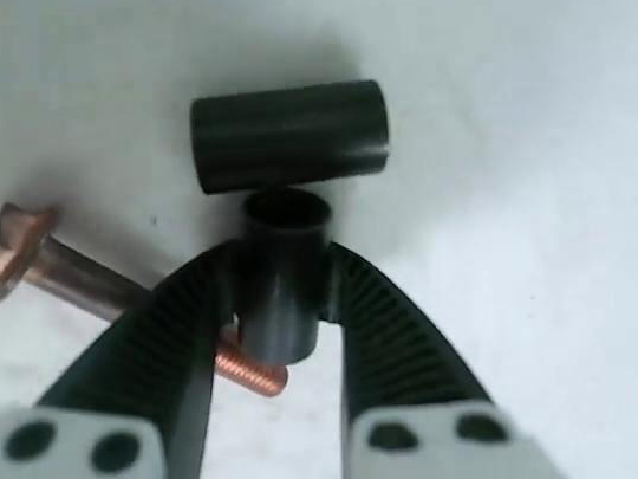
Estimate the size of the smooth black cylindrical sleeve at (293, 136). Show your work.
Physical span: about 3.6 cm
Edges: (192, 148), (387, 125)
Span in pixels = sqrt((387 - 192)^2 + (148 - 125)^2) = 196 px
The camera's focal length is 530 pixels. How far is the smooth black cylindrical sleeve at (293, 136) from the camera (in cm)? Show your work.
Depth = focal length * physical span / span in pixels = 530 * 3.6 / 196 = 9.7 cm
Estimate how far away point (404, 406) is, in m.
0.082
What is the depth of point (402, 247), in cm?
12.3
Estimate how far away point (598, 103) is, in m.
0.117
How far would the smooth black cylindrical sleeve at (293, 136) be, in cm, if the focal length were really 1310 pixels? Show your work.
Depth = focal length * physical span / span in pixels = 1310 * 3.6 / 196 = 24.1 cm
